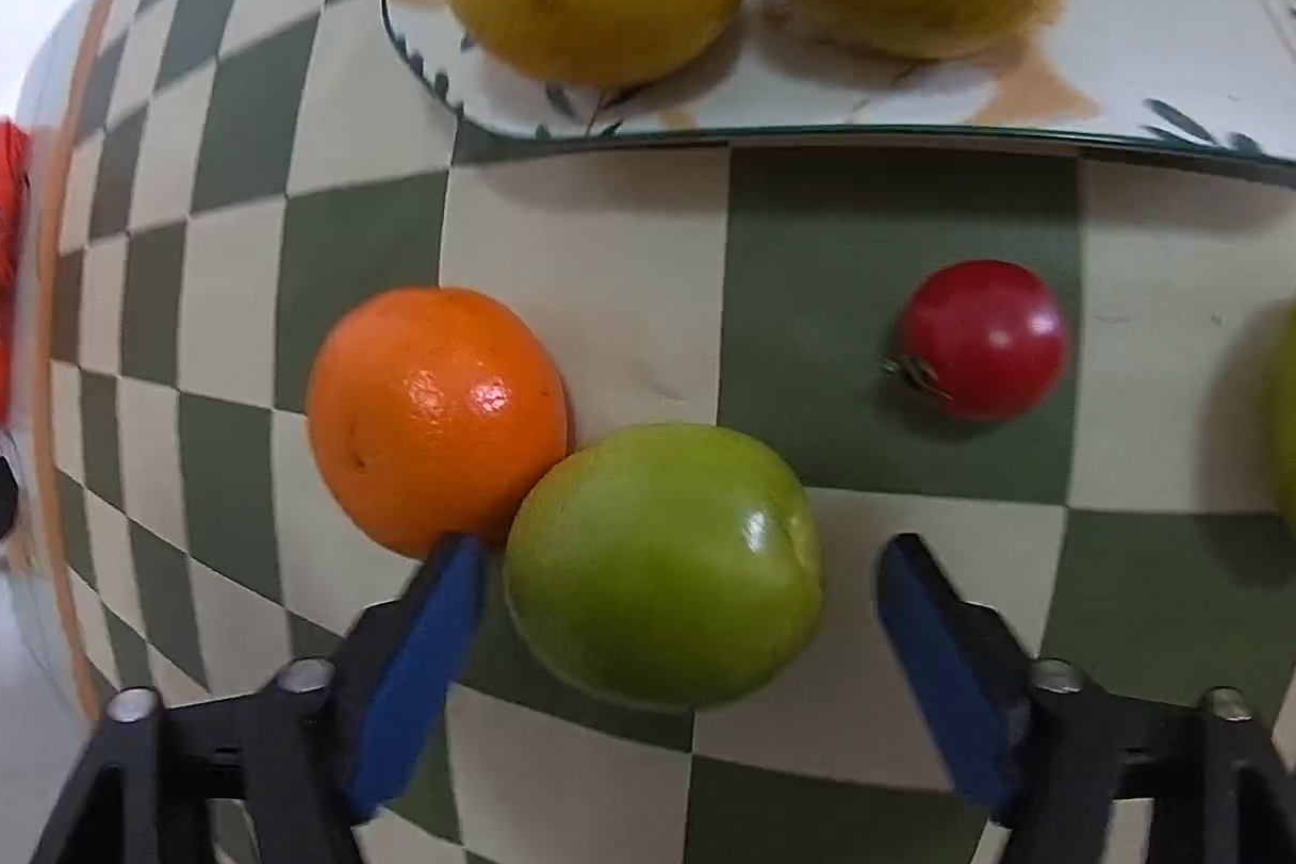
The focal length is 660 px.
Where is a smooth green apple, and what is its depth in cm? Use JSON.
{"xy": [661, 561], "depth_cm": 9.9}
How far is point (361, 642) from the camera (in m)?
0.078
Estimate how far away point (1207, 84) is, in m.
0.097
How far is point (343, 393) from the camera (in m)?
0.122
